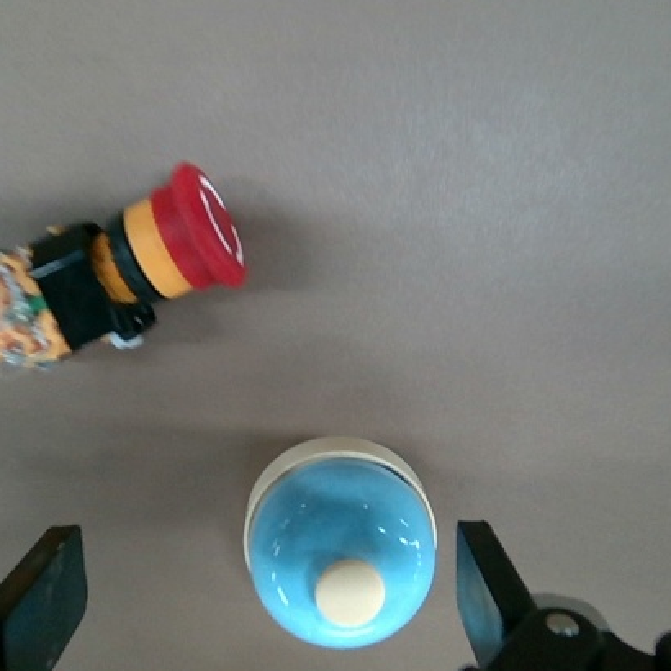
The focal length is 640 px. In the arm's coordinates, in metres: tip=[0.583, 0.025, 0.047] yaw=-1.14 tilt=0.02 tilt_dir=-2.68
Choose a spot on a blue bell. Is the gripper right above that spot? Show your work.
Blue bell: at (341, 540)
Where the gripper would land: (274, 487)
Offset right in the picture ≈ 0.019 m
Offset up in the picture ≈ -0.011 m
Picture right, in the arm's axes = (cos(yaw), sin(yaw)) = (cos(-1.14), sin(-1.14)) = (0.418, -0.909)
Picture up, in the arm's axes = (-sin(yaw), cos(yaw)) = (0.909, 0.418)
Move = offset right · picture right + offset up · picture up = 0.019 · (0.418, -0.909) + (-0.011) · (0.909, 0.418) = (-0.002, -0.022) m
New position = tip + move = (0.583, 0.025) + (-0.002, -0.022) = (0.581, 0.003) m
Distance to move = √((-0.002)² + (-0.022)²) = 0.022 m
Lined up (within 0.02 m)? 0.022 ≥ 0.02, so no
